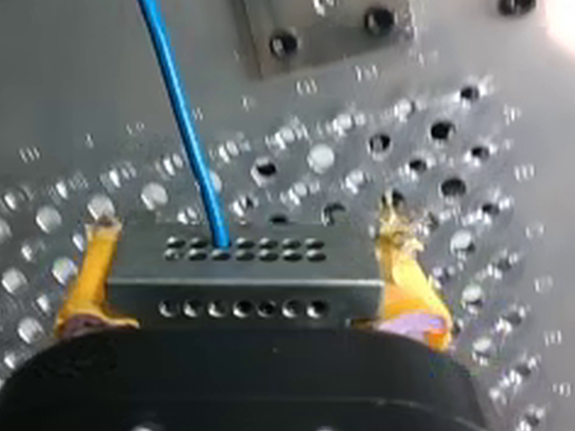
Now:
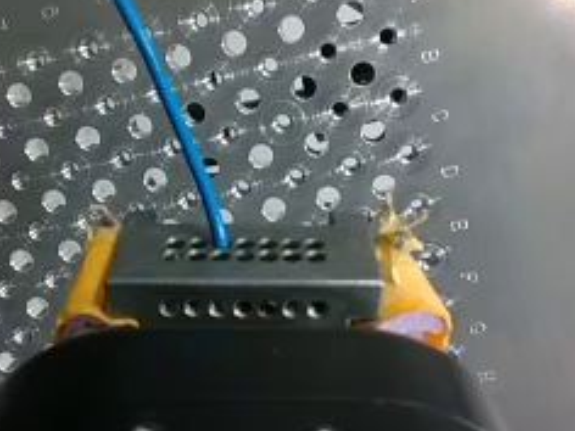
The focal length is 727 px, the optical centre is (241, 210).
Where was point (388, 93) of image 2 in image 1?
[479, 205]
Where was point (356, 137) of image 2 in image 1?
[447, 248]
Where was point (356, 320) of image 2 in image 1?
on the gripper
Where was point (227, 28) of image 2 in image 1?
[315, 144]
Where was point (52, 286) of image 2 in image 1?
hidden
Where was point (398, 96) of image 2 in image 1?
[489, 208]
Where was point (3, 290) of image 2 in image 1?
hidden
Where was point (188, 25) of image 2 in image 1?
[276, 142]
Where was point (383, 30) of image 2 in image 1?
[474, 146]
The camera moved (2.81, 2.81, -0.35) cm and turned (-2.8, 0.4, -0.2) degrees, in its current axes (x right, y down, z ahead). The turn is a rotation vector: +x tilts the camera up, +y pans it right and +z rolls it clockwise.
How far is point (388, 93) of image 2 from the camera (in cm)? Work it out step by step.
Match in image 1: (479, 205)
Lens distortion: small
With the camera's turn undone = (479, 205) rotated by (2.8, -0.4, 0.2) degrees = (474, 170)
Disparity in x = 474 - 388 = 86 px
Pixels from centre = 474 - 241 = 233 px
Depth = (focal length * move right - pixels from centre * move ahead) / disparity = (727 * 2.81 - 233 * (-0.35)) / 86 = (2042.87 - (-81.55)) / 86 = 2124.42 / 86 = 24.7 cm
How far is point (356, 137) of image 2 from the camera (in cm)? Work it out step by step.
Match in image 1: (447, 248)
Lens distortion: small
With the camera's turn undone = (447, 248) rotated by (2.8, -0.4, 0.2) degrees = (441, 213)
Disparity in x = 441 - 356 = 85 px
Pixels from centre = 441 - 241 = 200 px
Depth = (focal length * move right - pixels from centre * move ahead) / disparity = (727 * 2.81 - 200 * (-0.35)) / 85 = (2042.87 - (-70)) / 85 = 2112.87 / 85 = 24.9 cm
